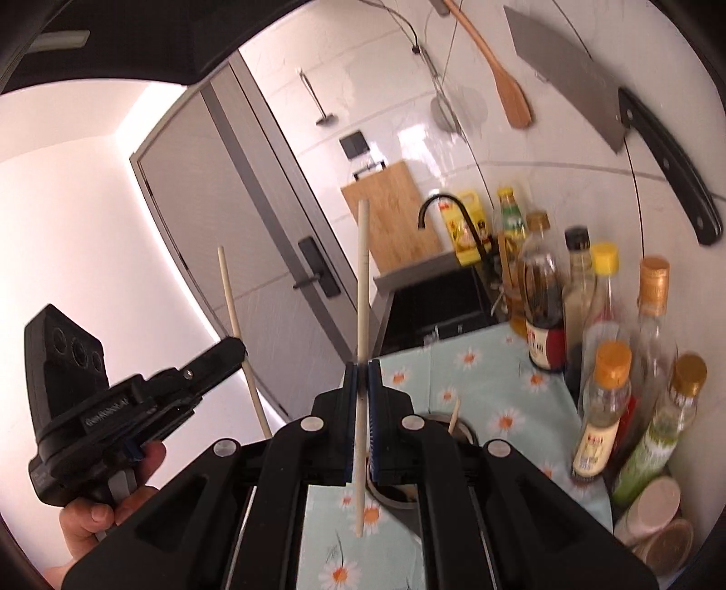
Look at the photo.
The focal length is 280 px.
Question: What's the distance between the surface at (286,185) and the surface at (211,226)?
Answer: Somewhere around 0.469 metres.

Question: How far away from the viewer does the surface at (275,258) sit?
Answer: That's 1.199 metres.

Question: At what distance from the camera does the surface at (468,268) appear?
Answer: Looks like 0.928 metres.

